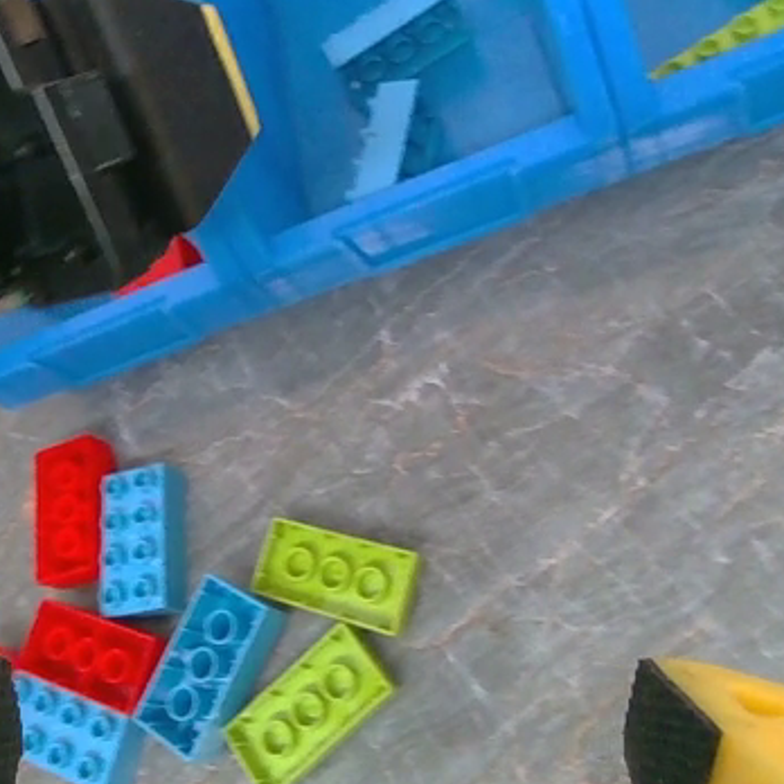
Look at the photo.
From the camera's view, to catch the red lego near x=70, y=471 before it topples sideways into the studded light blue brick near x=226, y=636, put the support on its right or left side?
Right
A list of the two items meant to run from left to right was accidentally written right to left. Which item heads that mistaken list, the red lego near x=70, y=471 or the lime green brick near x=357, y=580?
The lime green brick
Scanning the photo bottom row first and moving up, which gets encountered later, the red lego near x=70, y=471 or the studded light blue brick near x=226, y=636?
The red lego
